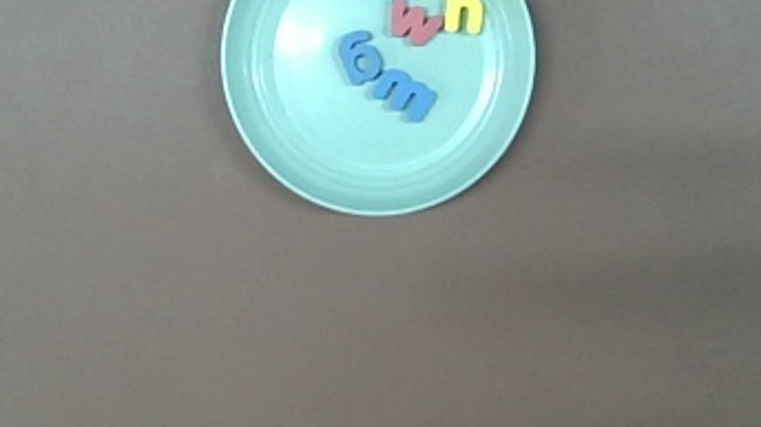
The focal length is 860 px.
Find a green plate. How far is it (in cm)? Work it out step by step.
Location: (299, 133)
Opposite edges: (220, 57), (536, 57)
Apparent size = 536 − 220 = 316 px
True size ≈ 20.2 cm
Depth = focal length × true size / apparent size = 860 × 20.2 / 316 = 55.0 cm
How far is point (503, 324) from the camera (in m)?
0.596
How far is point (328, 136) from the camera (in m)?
0.574
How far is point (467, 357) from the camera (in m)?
0.600
